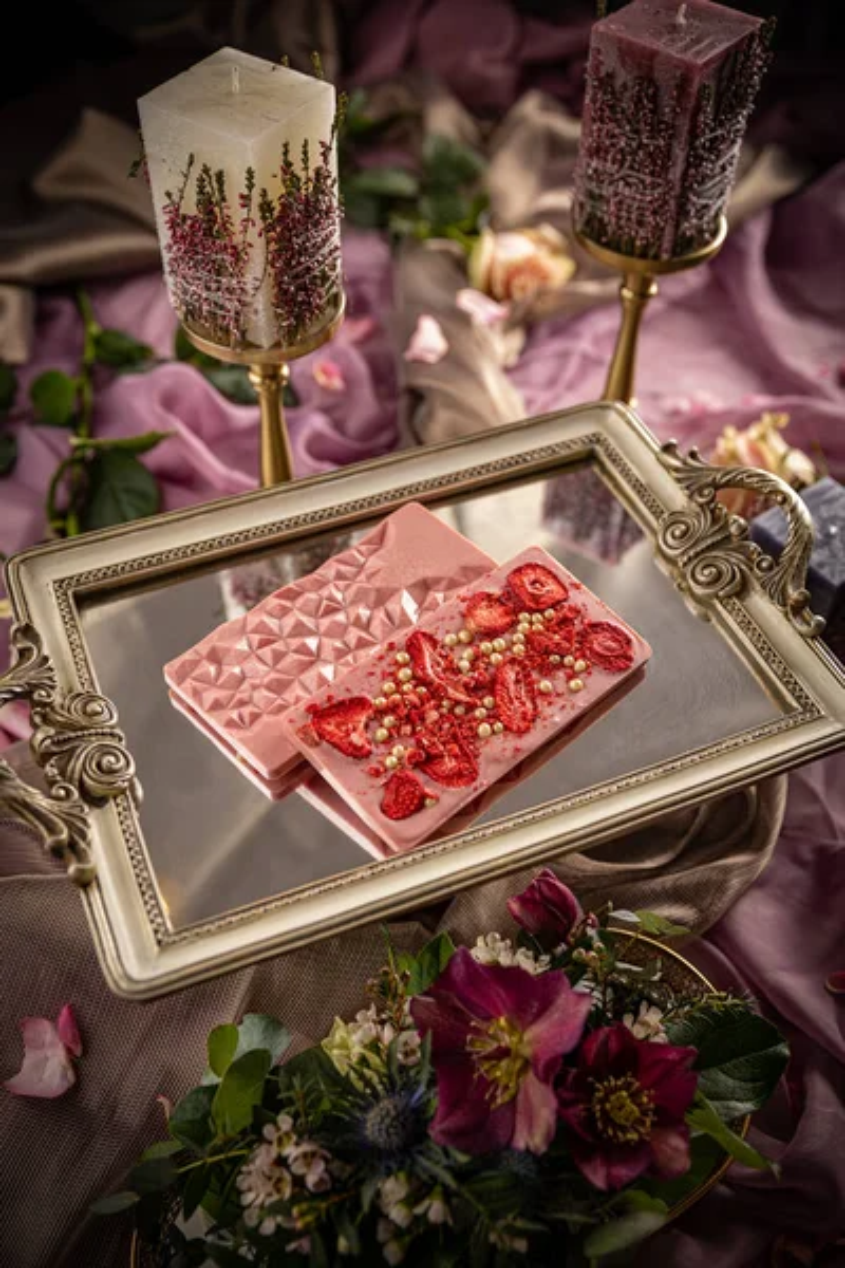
**Does the ornate metal scrollwork at [729, 544] fit in 10 cm of space side to side?
1) No 2) Yes**
2)

**What's the grasp width for the brass candlestick at [269, 385]?
1) 3.4 cm 2) 7.4 cm**
2)

**I'd like to know the width of the burgundy hellebore flower at [497, 1053].
1) 7.1 cm 2) 10.8 cm**
1)

**Actual length of the white pillar candle at [246, 197], please.
1) 32.6 cm 2) 14.2 cm 3) 21.5 cm 4) 9.4 cm**
2)

**What distance is the ornate metal scrollwork at [729, 544] from the camera at?
1) 104.9 cm 2) 54.3 cm**
1)

**Ignore everything else; how wide is the white pillar candle at [246, 197]?
1) 1.3 cm 2) 8.7 cm 3) 2.4 cm 4) 4.6 cm**
2)

